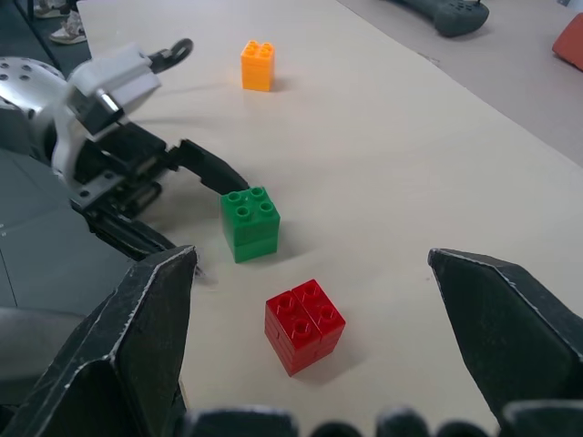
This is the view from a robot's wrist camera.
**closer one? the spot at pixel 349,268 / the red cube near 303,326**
red cube near 303,326

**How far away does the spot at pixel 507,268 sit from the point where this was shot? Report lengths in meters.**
0.076

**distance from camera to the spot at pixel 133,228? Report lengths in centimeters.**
22.4

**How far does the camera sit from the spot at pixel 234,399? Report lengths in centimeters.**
18.9

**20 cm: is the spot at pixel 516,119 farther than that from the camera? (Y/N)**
Y

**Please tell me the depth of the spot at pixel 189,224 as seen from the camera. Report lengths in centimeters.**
26.3

